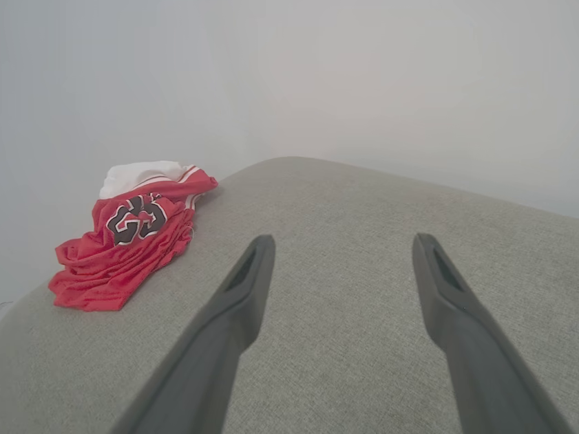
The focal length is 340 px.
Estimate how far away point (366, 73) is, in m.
0.610
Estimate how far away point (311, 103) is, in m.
0.742
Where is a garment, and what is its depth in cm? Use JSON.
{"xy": [142, 218], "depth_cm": 39.3}
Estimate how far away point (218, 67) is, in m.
0.918
